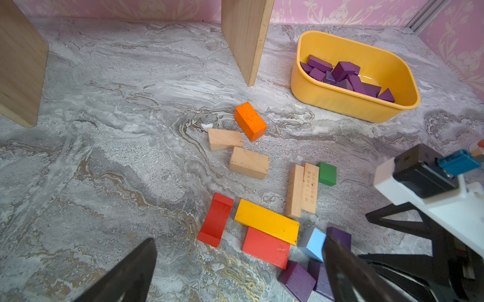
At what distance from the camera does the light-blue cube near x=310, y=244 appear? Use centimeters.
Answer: Approximately 21.9 centimeters.
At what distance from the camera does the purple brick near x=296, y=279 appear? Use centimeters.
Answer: Approximately 20.1 centimeters.
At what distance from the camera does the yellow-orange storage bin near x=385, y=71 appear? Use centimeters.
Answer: Approximately 39.9 centimeters.
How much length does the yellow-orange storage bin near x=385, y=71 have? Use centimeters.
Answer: Probably 24.8 centimeters.
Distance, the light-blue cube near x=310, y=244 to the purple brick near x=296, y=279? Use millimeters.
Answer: 42 millimeters or so.
